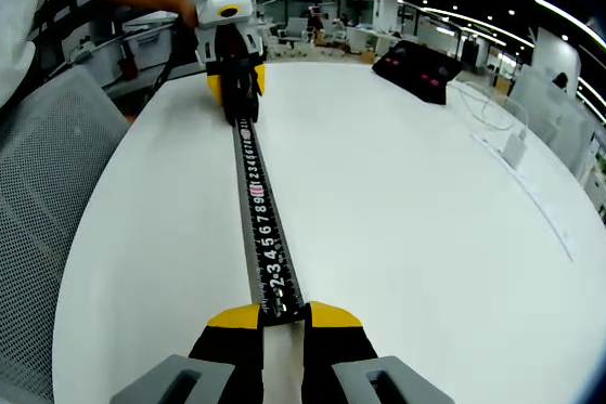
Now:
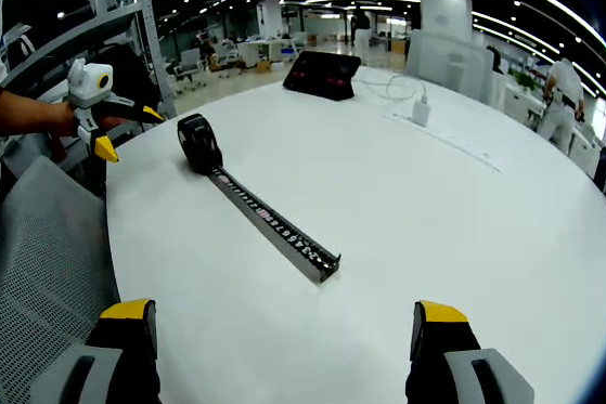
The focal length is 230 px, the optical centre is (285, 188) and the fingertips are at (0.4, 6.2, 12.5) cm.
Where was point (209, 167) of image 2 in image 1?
[238, 116]
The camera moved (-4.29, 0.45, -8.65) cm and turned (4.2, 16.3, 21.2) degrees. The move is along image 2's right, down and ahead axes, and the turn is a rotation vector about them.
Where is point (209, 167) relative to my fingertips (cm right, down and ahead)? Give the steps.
In image 1: (238, 116)
Lens distortion: small
With the camera's turn undone = (238, 116) rotated by (-4.2, -16.3, -21.2) degrees = (143, 163)
Disparity in x = 143 - 209 = -66 px
Pixels from centre = 143 - 285 = -142 px
Depth = (focal length · move right - pixels from centre · move ahead) / disparity = (230 · (-4.29) - (-142) · (-8.65)) / (-66) = (-986.7 - 1228.3) / (-66) = -2215 / (-66) = 33.6 cm
Right of the camera ≈ -11.6 cm
Down from the camera ≈ -3.2 cm
From the fingertips = (right, down, depth) - fingertips = (-11.6, -3.2, 33.6) - (0.4, 6.2, 12.5) = (-12.0, -9.4, 21.1) cm
Between the fingers? no
